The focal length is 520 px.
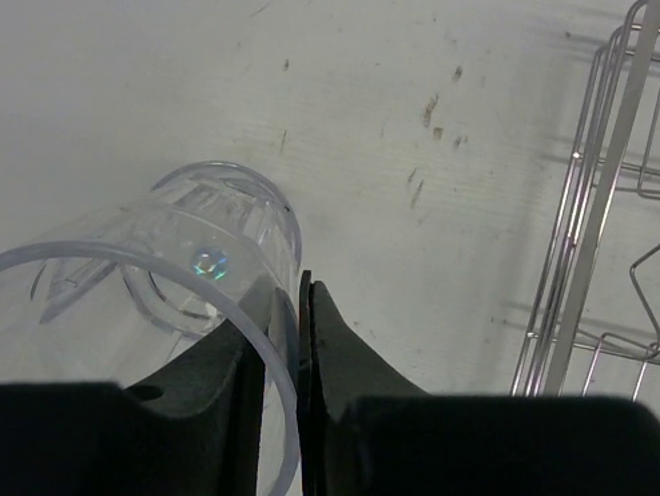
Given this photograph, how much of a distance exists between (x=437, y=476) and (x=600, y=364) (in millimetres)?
353

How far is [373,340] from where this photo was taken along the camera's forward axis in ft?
1.125

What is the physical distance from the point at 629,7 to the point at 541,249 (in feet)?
0.511

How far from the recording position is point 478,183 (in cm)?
32.9

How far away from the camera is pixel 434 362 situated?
0.344 meters

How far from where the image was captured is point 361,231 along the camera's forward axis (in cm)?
33.5

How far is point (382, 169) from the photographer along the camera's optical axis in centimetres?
33.0

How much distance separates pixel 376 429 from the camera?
0.036 meters

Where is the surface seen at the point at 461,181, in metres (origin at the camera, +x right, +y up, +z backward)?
(0.083, 0.042, -0.330)

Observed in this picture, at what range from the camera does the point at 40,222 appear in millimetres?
340

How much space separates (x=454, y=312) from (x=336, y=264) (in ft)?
0.271

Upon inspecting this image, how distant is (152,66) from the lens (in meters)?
0.326

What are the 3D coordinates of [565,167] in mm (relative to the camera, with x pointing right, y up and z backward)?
(147, 50, -327)

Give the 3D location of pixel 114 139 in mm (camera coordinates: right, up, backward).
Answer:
(-141, 70, -332)

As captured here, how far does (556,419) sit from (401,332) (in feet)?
1.017

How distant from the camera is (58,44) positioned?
32.6 centimetres

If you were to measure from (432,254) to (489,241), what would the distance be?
0.037m

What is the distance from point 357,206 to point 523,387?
16.0cm
